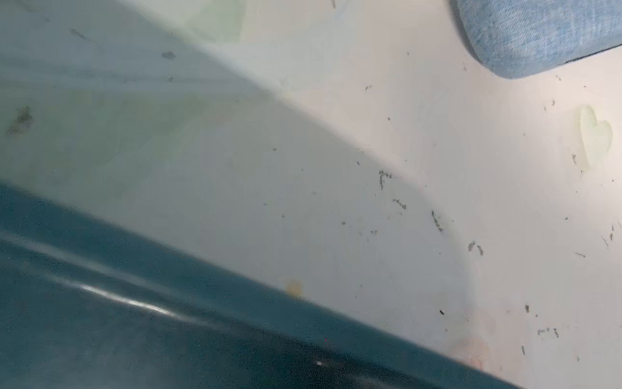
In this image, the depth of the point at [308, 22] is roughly 13.6 cm.
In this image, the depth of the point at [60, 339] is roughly 10.0 cm.
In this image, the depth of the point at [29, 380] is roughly 9.7 cm.
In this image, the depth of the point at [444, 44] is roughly 15.4 cm.
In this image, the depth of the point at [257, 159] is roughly 12.3 cm.
